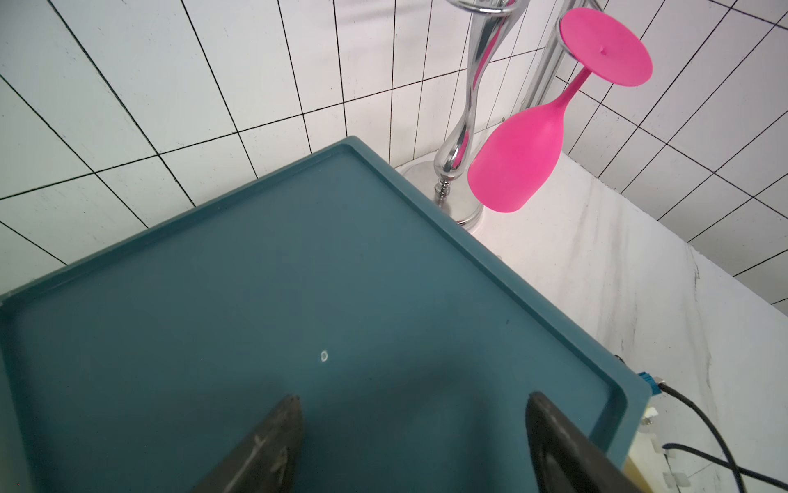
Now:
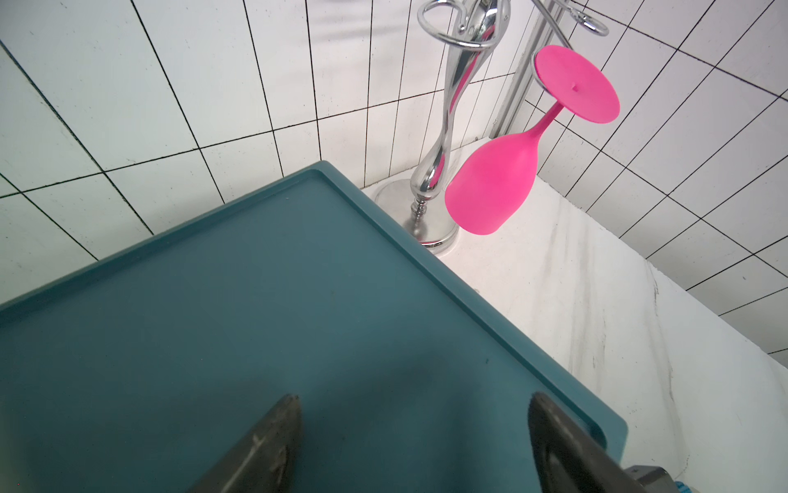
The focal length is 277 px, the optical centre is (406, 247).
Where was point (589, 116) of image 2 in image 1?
[617, 80]
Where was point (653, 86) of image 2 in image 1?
[701, 52]
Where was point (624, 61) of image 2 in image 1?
[667, 26]
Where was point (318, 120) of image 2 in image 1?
[344, 102]
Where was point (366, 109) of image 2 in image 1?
[390, 90]
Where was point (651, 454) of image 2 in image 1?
[681, 438]
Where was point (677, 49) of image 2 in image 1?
[731, 8]
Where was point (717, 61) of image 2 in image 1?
[778, 18]
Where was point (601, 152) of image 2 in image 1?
[639, 128]
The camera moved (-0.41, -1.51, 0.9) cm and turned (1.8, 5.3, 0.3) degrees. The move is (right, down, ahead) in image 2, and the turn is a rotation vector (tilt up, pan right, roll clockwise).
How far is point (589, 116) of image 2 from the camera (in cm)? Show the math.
Match in image 1: (617, 80)
Lens distortion: small, but non-square pixels can throw off triangulation
Estimated depth ≈ 19.5 cm
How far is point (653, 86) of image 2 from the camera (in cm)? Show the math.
Match in image 1: (701, 52)
Lens distortion: small, but non-square pixels can throw off triangulation
Estimated depth ≈ 43.4 cm
